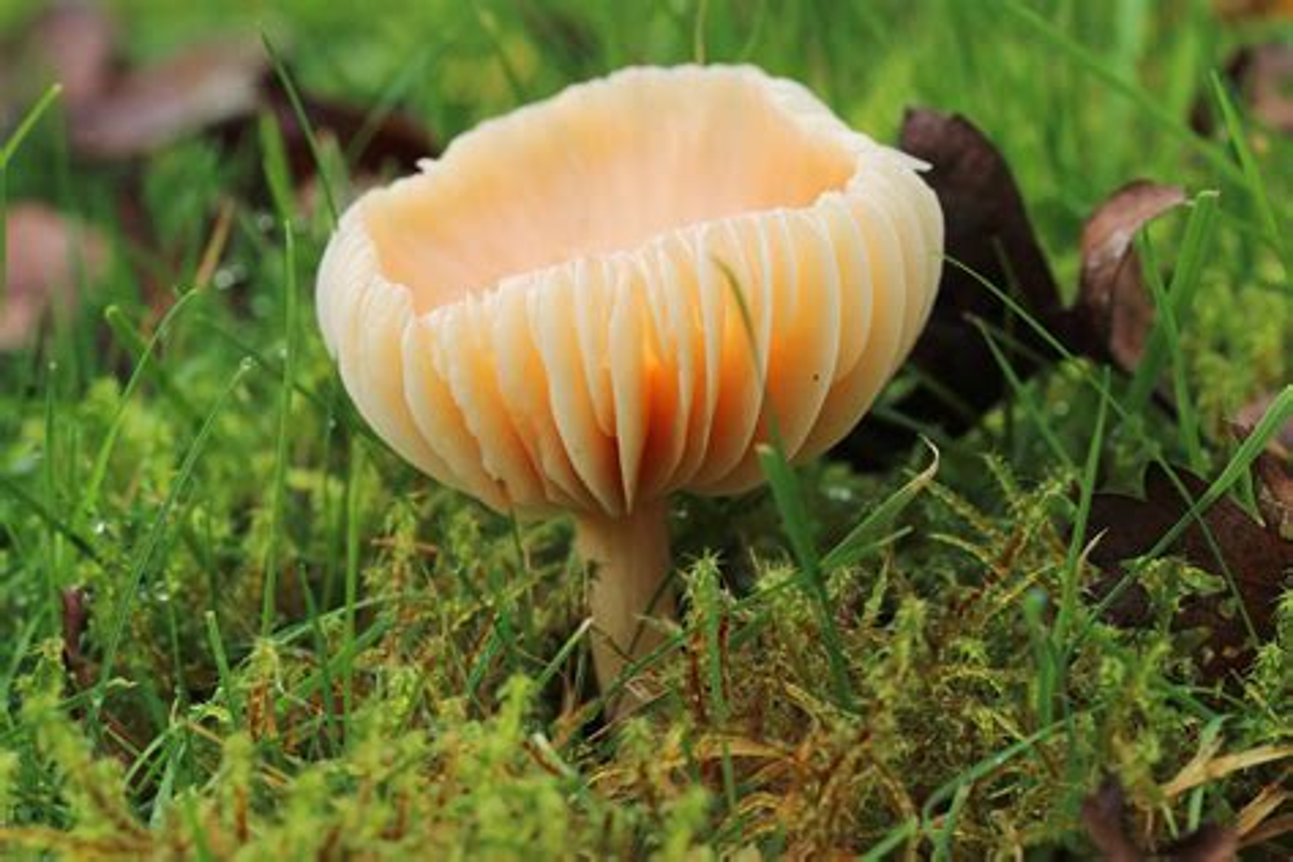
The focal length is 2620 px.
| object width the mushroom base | 0.7 centimetres |
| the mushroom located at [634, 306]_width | 4.8 centimetres |
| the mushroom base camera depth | 21.9 centimetres |
